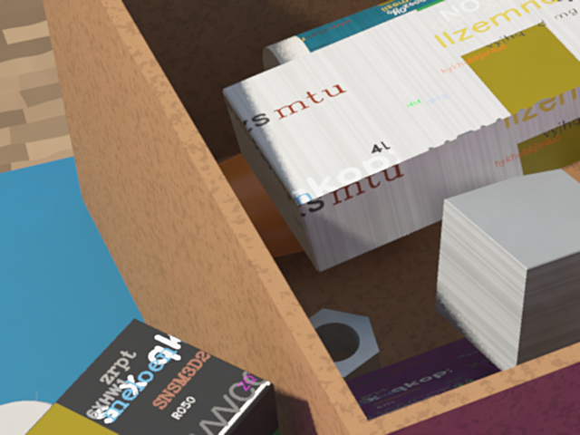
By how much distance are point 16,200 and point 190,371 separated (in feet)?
1.282

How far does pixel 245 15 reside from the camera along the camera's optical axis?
3.471 feet

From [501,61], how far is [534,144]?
0.040m

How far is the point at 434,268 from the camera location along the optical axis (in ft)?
3.435

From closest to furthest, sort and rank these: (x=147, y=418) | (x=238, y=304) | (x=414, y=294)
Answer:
(x=147, y=418)
(x=238, y=304)
(x=414, y=294)

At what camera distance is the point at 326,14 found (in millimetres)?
1078

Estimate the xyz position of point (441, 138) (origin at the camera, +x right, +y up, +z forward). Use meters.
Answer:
(0.060, 0.031, 0.843)

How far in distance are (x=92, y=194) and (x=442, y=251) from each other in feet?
0.856

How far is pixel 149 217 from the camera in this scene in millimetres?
927

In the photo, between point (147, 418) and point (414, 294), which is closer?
point (147, 418)

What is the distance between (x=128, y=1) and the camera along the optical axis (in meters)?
1.023

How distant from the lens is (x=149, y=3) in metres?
1.029

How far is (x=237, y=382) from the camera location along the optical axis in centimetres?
73.2

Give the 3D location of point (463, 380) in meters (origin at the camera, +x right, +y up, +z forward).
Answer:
(0.072, -0.067, 0.879)

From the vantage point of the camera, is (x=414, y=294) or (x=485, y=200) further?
(x=414, y=294)

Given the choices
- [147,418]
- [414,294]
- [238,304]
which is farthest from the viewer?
[414,294]

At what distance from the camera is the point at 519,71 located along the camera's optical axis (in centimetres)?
86.5

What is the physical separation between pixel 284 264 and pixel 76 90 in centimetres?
13.9

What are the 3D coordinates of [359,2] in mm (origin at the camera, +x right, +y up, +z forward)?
(35, 109, 1082)

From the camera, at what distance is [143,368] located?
2.427ft

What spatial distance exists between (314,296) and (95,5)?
0.726 ft

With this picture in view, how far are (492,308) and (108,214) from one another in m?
0.263

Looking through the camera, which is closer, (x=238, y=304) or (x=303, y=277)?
(x=238, y=304)
